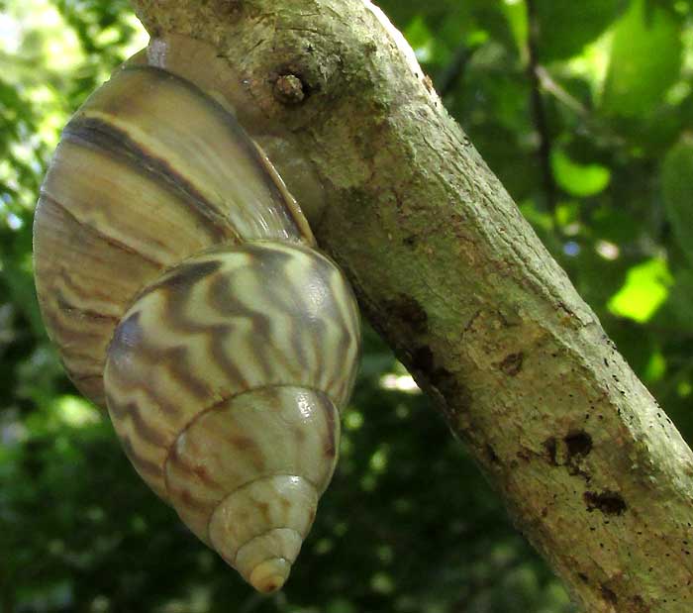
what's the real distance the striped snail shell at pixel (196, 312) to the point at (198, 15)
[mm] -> 32 millimetres.
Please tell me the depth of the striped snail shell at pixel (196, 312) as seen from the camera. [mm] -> 154 millimetres.
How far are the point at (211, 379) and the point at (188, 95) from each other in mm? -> 32 millimetres.
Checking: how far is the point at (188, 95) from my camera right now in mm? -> 162 millimetres.
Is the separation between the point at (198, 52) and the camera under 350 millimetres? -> Yes.
